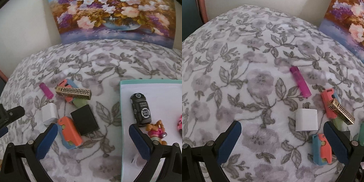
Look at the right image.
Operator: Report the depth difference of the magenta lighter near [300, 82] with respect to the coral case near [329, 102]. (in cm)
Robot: 3.8
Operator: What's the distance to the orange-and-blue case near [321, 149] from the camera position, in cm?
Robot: 15.6
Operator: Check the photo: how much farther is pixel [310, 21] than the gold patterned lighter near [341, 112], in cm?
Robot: 22.9
